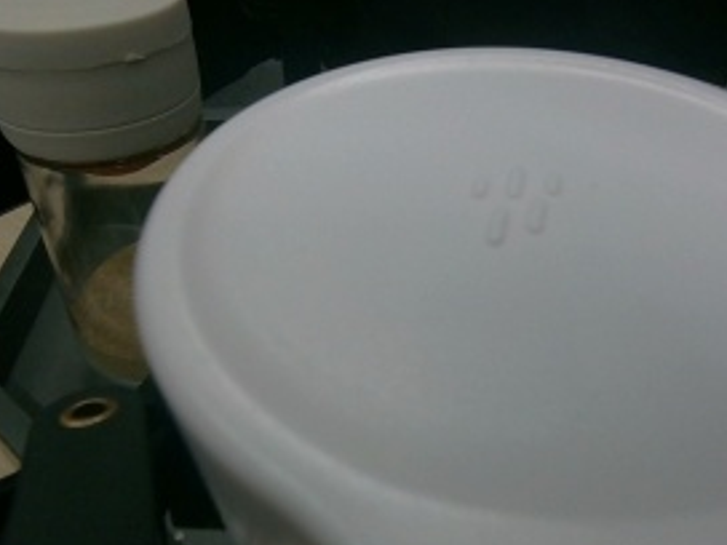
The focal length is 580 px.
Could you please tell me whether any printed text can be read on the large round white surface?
No readable text

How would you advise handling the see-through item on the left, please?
Grip it gently and keep it upright

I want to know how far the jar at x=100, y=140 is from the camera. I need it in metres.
0.164 metres

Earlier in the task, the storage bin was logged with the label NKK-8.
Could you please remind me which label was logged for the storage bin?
The storage bin was logged with the label NKK-8.

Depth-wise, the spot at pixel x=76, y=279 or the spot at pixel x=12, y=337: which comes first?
the spot at pixel x=76, y=279

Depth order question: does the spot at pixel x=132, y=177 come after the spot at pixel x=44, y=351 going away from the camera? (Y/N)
N

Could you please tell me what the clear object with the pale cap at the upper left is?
A small capped jar or bottle

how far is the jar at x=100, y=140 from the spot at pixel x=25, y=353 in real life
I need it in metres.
0.106 metres

